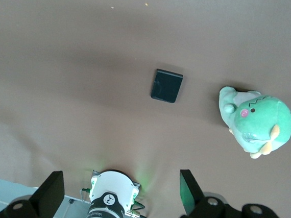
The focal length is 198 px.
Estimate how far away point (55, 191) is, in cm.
13.4
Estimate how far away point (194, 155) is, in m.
0.648
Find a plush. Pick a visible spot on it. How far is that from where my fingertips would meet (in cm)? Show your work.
Where the fingertips would meet: at (121, 173), depth ≈ 16.4 cm
Plush: at (253, 122), depth ≈ 38.2 cm
Forward = object depth - fingertip depth = 38.2 - 16.4 = 21.8 cm
Right of the fingertips ≈ 24.2 cm
Down from the fingertips ≈ -2.0 cm
Straight-line distance = √(forward² + right² + down²) = √(21.8² + 24.2² + (-2.0)²) = 32.6 cm
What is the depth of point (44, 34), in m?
0.542
